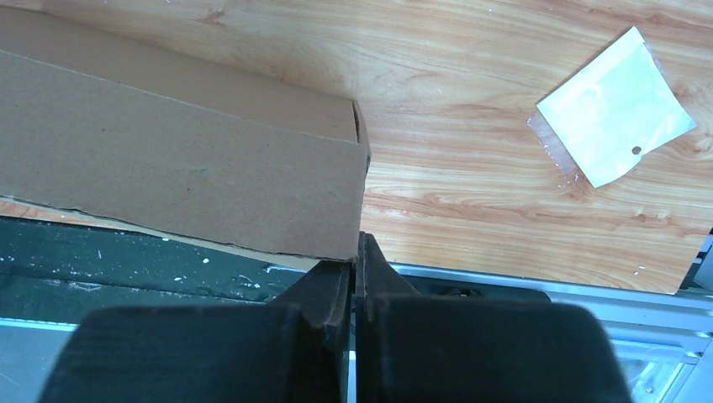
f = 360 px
Find the depth of the point at 397,190. Tell me briefly.
Answer: Measured from the camera, the point at 397,190 is 345 millimeters away.
Need the camera-distance difference: the point at 662,211 minus the point at 223,76. Tell me briefly.
Answer: The point at 662,211 is farther from the camera than the point at 223,76 by 92 millimeters.
Find the depth of the point at 530,163. Tell me briefly.
Answer: Along the camera's viewing axis, the point at 530,163 is 338 millimeters out.
